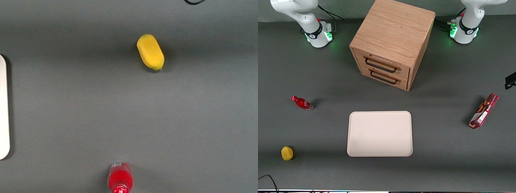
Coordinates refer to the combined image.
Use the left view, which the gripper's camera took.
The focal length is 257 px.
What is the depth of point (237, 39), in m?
0.606
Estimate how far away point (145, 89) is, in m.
0.620
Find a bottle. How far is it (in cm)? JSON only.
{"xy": [120, 182], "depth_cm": 48.5}
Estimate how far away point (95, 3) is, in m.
0.614
